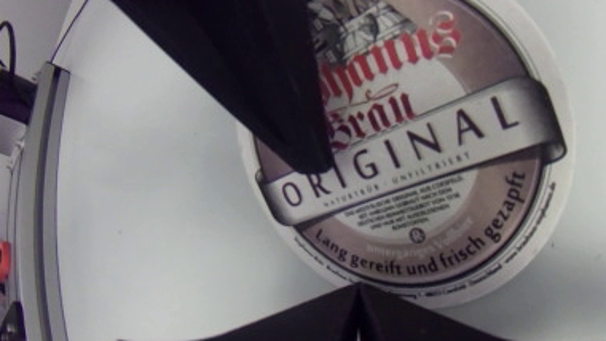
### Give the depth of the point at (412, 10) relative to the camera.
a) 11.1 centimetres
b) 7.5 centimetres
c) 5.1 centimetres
b

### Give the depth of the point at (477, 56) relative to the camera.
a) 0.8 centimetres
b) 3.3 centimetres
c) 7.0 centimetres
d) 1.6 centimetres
c

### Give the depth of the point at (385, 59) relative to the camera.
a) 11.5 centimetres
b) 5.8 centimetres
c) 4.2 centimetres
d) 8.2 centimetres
d

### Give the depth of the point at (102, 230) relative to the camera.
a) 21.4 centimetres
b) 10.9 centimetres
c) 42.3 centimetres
a

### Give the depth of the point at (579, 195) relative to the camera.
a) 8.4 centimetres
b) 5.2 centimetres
a

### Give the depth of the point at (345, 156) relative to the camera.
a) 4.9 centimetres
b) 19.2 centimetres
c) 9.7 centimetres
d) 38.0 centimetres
c

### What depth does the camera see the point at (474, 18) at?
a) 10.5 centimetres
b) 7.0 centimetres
b

